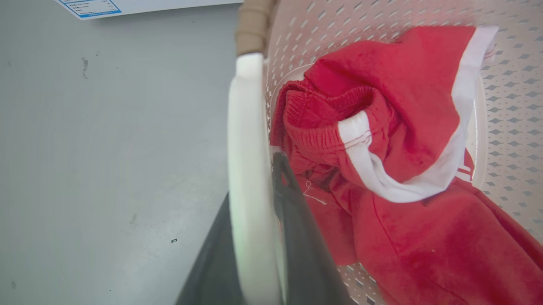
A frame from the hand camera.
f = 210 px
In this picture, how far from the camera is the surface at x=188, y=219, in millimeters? approximately 341 millimeters
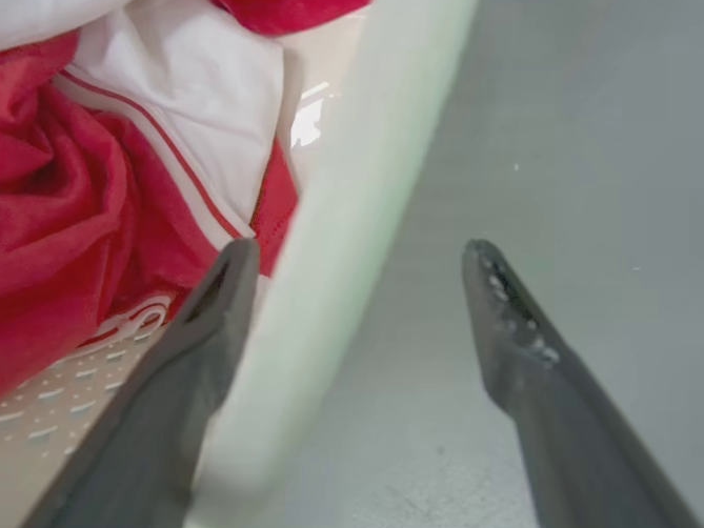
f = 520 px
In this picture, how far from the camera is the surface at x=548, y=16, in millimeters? approximately 209 millimeters
